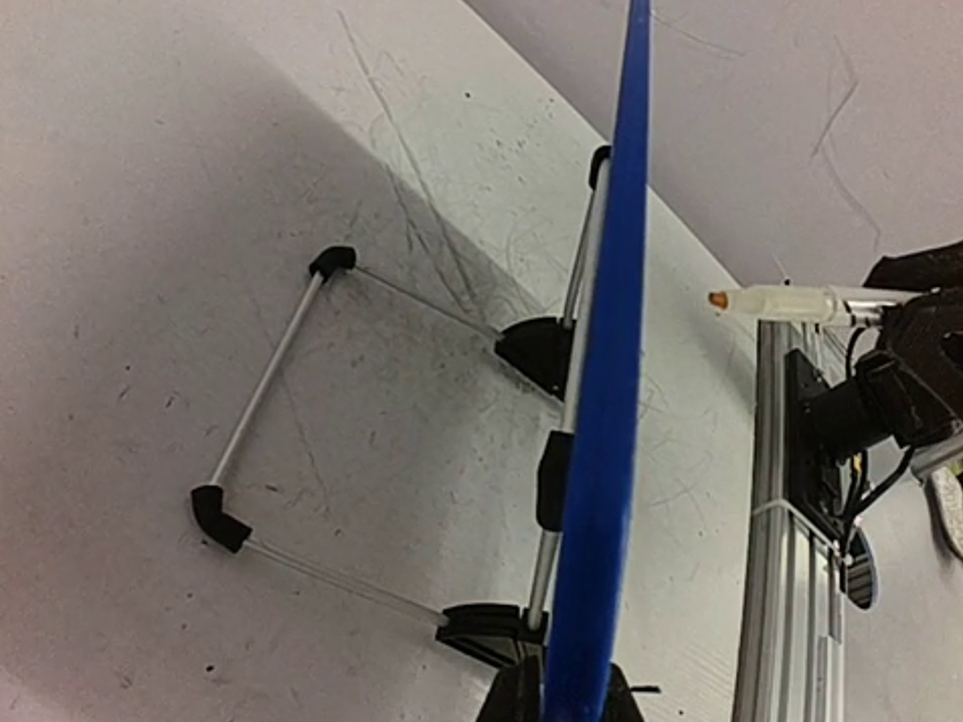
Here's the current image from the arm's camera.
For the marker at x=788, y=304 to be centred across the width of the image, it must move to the left.
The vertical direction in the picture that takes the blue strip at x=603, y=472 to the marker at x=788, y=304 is up.
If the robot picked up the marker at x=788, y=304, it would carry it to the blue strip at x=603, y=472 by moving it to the left in the frame.
